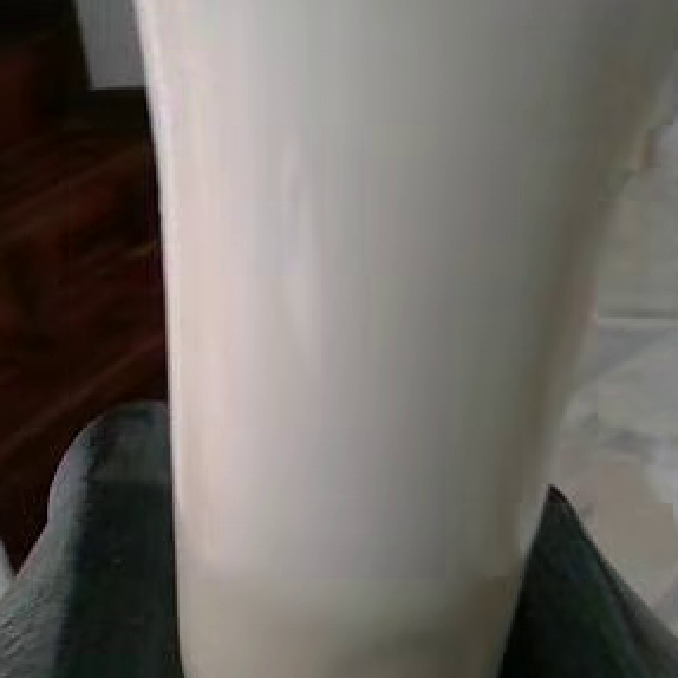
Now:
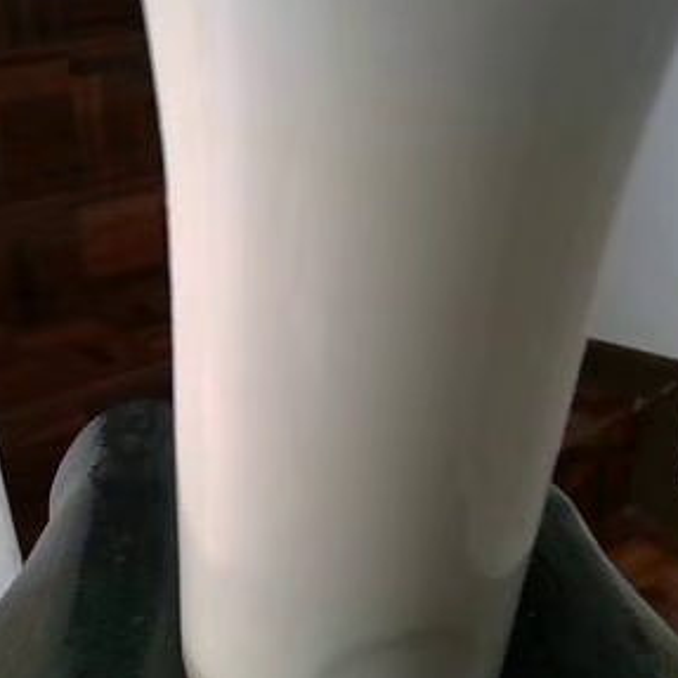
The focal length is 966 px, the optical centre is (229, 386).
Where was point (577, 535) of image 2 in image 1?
on the gripper
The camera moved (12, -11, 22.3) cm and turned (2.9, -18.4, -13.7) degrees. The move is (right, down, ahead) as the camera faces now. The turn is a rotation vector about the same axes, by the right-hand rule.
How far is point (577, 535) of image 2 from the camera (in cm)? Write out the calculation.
In image 1: it moves with the camera, so can't triangulate
Depth by eye ≈ 6.8 cm
